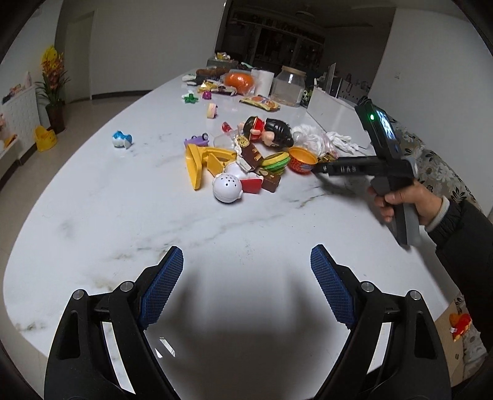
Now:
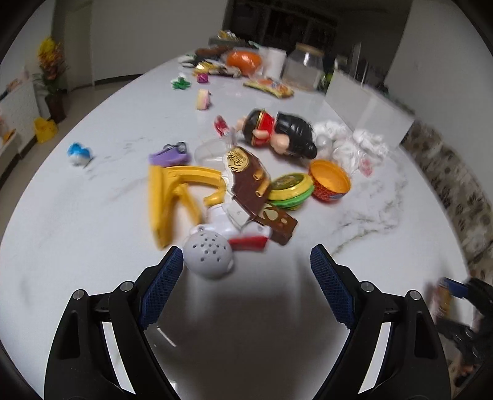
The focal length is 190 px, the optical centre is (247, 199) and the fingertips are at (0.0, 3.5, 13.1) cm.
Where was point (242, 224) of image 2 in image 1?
[247, 170]
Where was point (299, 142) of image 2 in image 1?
[281, 136]
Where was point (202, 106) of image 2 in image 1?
[211, 115]
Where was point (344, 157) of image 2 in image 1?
[311, 141]
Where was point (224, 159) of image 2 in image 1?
[233, 144]
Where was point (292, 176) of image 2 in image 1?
[276, 154]
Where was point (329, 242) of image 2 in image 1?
[303, 194]
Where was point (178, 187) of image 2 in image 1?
[207, 155]
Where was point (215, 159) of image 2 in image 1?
[225, 147]
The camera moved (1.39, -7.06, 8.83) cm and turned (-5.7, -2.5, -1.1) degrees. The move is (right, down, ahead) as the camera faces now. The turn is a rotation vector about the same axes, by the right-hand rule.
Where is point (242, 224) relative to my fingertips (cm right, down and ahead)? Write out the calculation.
Same point in image 1: (247, 170)
Lens distortion: small
With the camera's turn undone = (247, 170) rotated by (5.7, 2.5, 1.1) degrees = (256, 150)
Shift in y = 150 - 224 = -74 px
Pixels from centre = 150 - 199 = -49 px
Depth = (focal length * move down - pixels from centre * move ahead) / shift = (190 * (-7.06) - (-49) * 8.83) / (-74) = (-1341.4 - (-432.67)) / (-74) = -908.73 / (-74) = 12.3 cm
Right of the camera = (x - centre x) * depth / focal length = (242 - 247) * 12.3 / 190 = -0.3 cm
Down from the camera = (y - centre y) * depth / focal length = (224 - 199) * 12.3 / 190 = 1.6 cm
Offset = (right, down, depth) - fingertips = (-0.3, 1.6, 12.3) - (0.0, 3.5, 13.1) = (-0.3, -1.9, -0.8) cm
If I closed now, would that point be between the fingertips? no
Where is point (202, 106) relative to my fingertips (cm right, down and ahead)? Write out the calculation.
Same point in image 1: (211, 115)
Lens distortion: large, but it mostly cancels out here
With the camera's turn undone = (211, 115) rotated by (5.7, 2.5, 1.1) degrees = (220, 91)
Shift in x = 220 - 202 = 18 px
Pixels from centre = 220 - 247 = -27 px
Depth = (focal length * move right - pixels from centre * move ahead) / shift = (190 * 1.39 - (-27) * 8.83) / 18 = (264.1 - (-238.41)) / 18 = 502.51 / 18 = 27.9 cm
Right of the camera ~ -7.5 cm
Down from the camera ~ -15.4 cm
Offset = (right, down, depth) - fingertips = (-7.5, -15.4, 27.9) - (0.0, 3.5, 13.1) = (-7.5, -18.9, 14.8) cm
If I closed now, would that point be between the fingertips? no
